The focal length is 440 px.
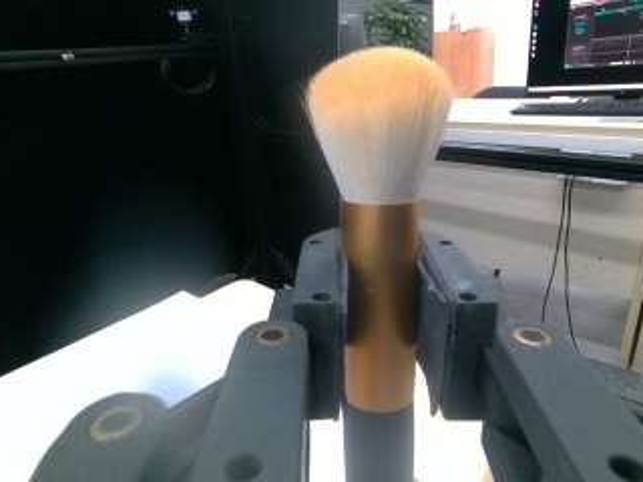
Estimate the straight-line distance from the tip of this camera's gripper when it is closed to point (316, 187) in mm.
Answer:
1299

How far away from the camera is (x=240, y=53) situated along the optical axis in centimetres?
141.9

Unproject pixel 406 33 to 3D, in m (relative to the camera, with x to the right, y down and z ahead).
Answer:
(0.811, -1.971, 4.088)

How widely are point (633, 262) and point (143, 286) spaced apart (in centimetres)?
149.1

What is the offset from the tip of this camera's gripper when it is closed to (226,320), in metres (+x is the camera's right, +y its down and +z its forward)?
(-0.133, 0.093, 0.442)

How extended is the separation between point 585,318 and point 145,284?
57.23 inches

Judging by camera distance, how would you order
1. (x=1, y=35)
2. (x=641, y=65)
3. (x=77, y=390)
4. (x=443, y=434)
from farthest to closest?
(x=641, y=65) → (x=1, y=35) → (x=77, y=390) → (x=443, y=434)

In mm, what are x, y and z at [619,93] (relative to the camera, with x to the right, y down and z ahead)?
(945, -468, 1335)

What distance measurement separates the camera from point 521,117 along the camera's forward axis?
130.9cm

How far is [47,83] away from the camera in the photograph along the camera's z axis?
1151mm

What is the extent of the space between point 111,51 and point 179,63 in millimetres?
235

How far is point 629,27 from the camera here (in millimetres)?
1251

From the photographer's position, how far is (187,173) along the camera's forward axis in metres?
1.51

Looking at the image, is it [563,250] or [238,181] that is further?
[238,181]

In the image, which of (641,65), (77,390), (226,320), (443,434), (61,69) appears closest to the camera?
(443,434)

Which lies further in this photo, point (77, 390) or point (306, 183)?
point (306, 183)

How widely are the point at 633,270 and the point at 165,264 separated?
56.91 inches

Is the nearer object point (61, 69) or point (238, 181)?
point (61, 69)

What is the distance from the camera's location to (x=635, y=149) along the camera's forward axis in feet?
2.82

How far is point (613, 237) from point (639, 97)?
49.4 centimetres

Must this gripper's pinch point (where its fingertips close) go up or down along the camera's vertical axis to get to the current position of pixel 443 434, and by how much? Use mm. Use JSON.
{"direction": "down", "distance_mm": 155}

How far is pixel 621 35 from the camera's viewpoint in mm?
1272

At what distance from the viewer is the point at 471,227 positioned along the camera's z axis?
1470 millimetres

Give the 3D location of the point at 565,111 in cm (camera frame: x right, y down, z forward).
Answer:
(74.7, -39.7, 129.9)

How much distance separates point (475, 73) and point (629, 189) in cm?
292.9

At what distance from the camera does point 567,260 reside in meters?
1.29

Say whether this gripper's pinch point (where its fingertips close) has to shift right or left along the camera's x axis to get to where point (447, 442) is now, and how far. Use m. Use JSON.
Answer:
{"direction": "right", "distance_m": 0.089}
